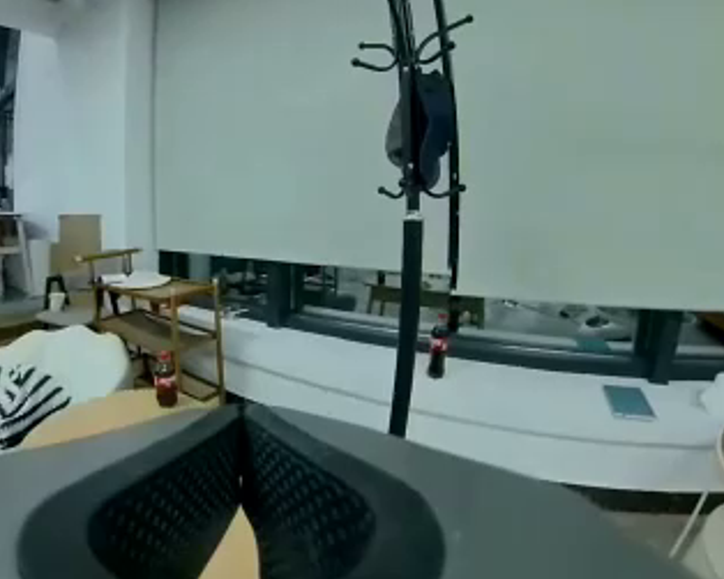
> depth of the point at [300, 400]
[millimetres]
1462 millimetres
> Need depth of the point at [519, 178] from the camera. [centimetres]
121.4 centimetres
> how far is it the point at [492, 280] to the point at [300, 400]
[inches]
34.9 inches
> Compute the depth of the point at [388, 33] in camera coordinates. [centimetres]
122.5 centimetres
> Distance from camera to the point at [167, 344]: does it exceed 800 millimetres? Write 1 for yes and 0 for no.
1
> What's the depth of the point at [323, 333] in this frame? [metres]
1.735 metres
